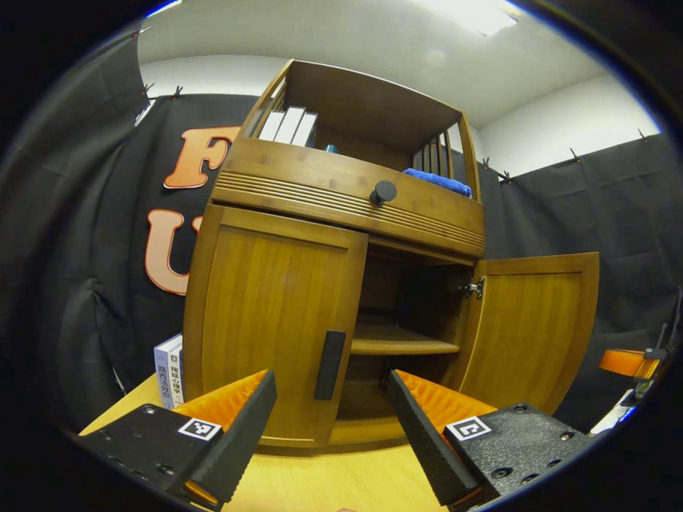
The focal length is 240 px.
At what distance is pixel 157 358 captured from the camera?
14.36 inches

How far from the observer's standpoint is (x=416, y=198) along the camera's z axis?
16.78 inches

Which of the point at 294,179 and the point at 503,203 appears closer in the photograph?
the point at 294,179

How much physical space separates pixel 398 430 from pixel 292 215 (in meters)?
0.615

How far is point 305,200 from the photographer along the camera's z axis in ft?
1.216

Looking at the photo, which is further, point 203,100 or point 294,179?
point 203,100

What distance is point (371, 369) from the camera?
757 millimetres

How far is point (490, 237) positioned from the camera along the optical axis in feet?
3.255

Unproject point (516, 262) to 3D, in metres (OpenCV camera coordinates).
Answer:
(0.330, 0.013, 0.365)

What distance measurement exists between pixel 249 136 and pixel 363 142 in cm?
50.5

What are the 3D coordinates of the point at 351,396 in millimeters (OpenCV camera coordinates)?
(37, 506, 638)

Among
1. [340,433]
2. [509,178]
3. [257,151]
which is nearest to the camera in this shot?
[257,151]

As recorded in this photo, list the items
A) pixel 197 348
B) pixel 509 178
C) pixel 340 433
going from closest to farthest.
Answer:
pixel 197 348 < pixel 340 433 < pixel 509 178

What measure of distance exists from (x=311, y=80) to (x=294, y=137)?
0.343 metres

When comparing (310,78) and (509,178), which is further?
(509,178)

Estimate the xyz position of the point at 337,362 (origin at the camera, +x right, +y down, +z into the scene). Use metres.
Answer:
(-0.006, 0.189, 0.341)

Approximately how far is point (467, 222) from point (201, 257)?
50.4cm

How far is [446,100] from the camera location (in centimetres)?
176.9

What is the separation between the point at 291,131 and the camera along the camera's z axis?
1.594 feet

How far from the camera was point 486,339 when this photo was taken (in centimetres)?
38.5

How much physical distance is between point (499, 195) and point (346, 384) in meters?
1.266

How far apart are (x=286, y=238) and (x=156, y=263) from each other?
62.9 cm

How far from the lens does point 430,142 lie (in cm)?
77.5
